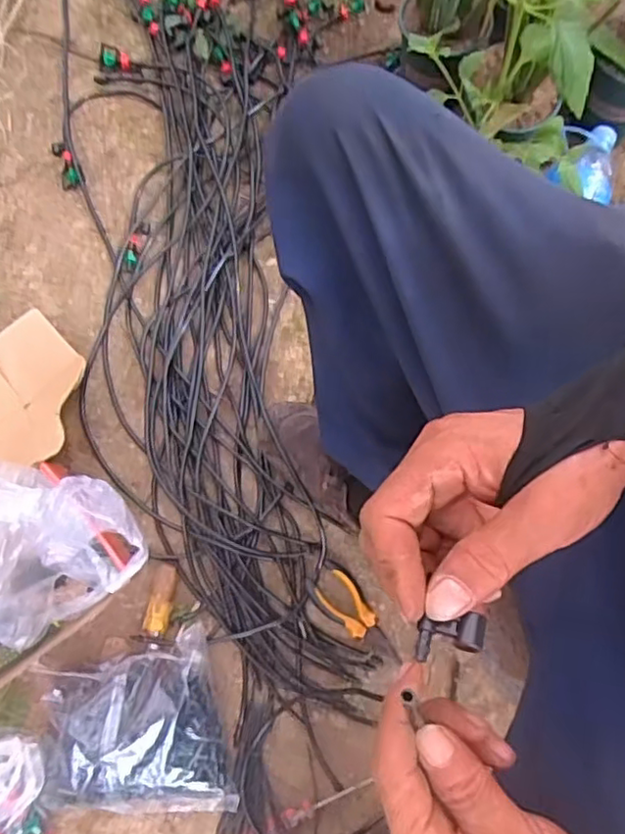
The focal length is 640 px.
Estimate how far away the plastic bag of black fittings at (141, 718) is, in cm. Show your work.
Edges: (44, 742), (226, 742)
Real size ≈ 19.7 cm
Size in pixels = 226 − 44 = 182 px
Distance = focal length × real size ÷ size in pixels = 640 × 19.7 ÷ 182 = 69.3 cm
